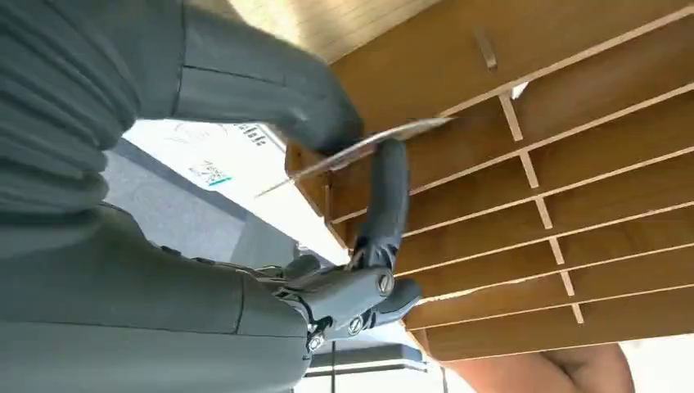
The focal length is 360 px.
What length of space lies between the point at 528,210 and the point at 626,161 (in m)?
0.048

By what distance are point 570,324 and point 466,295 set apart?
0.062 metres

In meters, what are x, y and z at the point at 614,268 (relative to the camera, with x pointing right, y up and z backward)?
(0.144, -0.037, -0.189)

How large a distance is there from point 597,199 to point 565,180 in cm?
2.7

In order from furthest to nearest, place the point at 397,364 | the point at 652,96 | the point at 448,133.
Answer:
the point at 397,364 > the point at 448,133 > the point at 652,96

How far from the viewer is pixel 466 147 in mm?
164

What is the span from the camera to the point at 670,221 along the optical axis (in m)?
0.167

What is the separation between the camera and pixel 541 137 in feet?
0.473

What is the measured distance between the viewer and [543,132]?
145mm

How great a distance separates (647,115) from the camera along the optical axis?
0.489 ft

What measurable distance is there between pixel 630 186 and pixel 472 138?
0.248ft

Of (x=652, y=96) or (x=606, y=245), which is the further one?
(x=606, y=245)

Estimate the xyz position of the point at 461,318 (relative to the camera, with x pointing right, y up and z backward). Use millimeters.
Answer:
(71, -75, -220)

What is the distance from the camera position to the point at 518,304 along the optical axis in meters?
0.206

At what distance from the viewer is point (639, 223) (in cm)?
17.3

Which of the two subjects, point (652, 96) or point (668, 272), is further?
point (668, 272)

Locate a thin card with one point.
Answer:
(360, 147)

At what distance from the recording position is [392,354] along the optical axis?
5.337 meters
